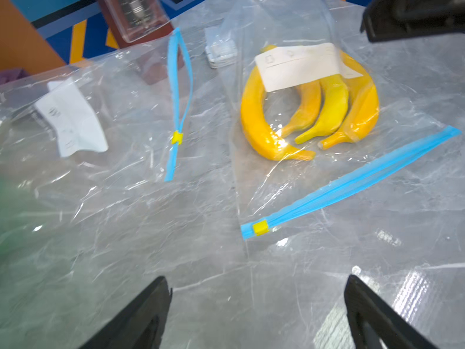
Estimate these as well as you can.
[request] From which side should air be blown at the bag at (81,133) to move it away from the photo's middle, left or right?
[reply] Right
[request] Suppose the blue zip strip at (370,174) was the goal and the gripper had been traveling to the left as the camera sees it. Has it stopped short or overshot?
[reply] Overshot
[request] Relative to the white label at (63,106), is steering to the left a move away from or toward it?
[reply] Toward
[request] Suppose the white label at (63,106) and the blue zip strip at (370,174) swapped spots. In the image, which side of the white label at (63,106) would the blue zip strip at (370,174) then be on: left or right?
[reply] Left
